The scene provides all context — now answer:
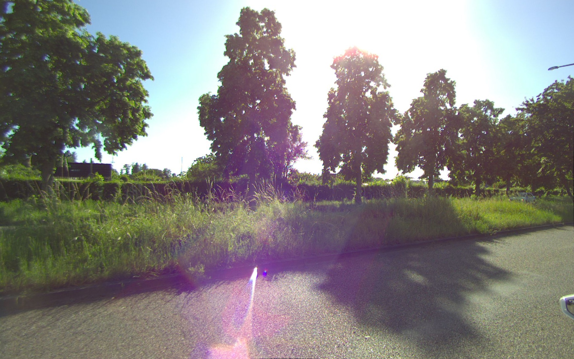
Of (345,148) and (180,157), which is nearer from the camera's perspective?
(345,148)

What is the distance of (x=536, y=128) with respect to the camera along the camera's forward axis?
19296 millimetres

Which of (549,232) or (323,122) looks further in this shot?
(323,122)

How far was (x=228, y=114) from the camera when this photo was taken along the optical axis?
21.2 metres

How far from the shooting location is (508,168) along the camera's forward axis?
4898cm

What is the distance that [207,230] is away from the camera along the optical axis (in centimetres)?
560

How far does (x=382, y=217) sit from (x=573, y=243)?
5.04m

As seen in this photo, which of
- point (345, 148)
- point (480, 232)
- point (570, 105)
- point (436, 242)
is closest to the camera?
point (436, 242)

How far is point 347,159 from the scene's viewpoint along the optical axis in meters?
29.6

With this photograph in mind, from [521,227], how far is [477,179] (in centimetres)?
3729

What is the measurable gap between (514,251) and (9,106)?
1997 cm

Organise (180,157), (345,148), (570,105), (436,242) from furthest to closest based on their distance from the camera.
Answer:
(180,157) > (345,148) > (570,105) > (436,242)

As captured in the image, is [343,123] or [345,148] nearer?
[345,148]

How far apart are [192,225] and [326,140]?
2113 centimetres

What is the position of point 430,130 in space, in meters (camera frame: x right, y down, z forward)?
(16.11, -5.56, 33.48)

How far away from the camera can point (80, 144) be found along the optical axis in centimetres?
2038

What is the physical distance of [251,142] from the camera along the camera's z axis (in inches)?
867

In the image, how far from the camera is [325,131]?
1133 inches

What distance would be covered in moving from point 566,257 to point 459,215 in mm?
3314

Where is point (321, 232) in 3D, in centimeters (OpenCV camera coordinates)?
(74, 110, 664)

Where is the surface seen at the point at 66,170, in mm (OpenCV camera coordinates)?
(-19152, -898, 25312)

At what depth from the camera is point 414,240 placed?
7.43 m

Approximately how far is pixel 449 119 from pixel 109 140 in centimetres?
3304
